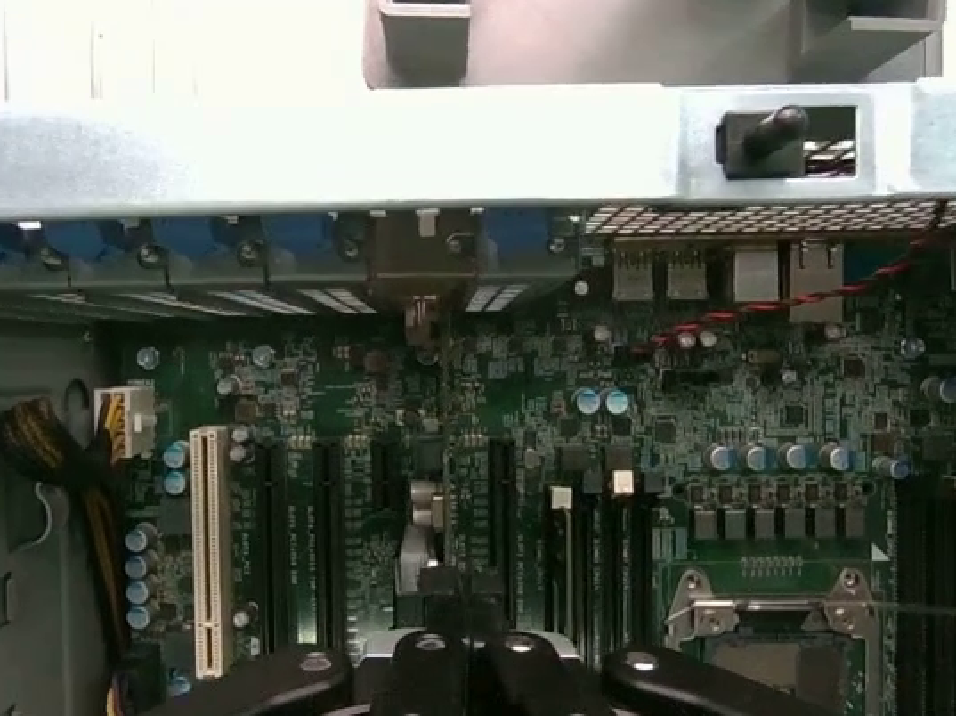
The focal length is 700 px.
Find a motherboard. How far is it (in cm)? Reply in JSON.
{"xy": [709, 488], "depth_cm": 24.8}
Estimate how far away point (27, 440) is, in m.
0.184
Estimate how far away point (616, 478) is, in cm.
23.1
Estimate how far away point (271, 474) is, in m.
0.246
